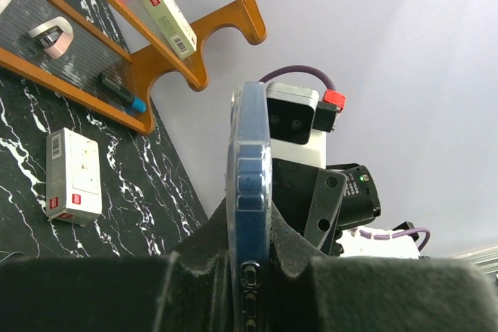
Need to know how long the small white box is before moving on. 11.9 cm
